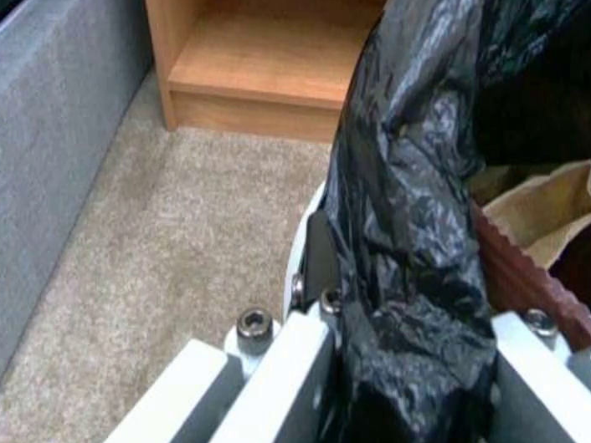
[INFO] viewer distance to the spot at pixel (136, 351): 45.0 centimetres
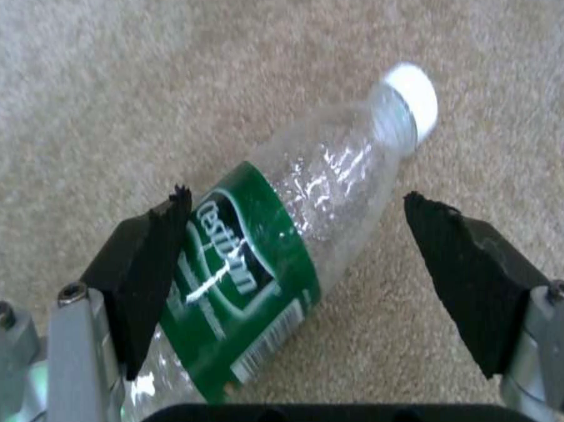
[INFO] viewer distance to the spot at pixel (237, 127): 18.2 centimetres
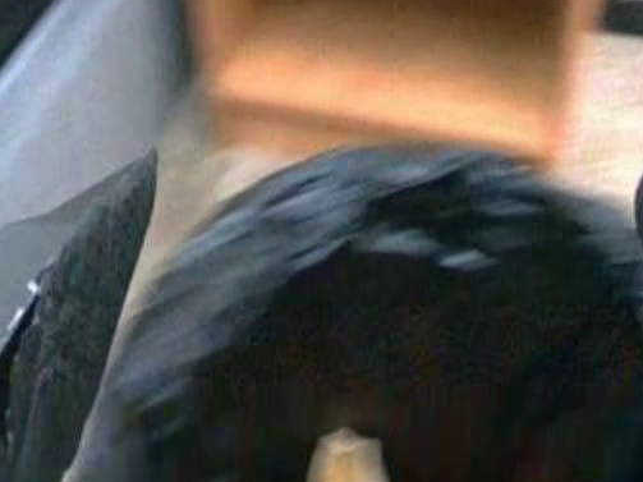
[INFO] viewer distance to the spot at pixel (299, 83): 72.0 centimetres
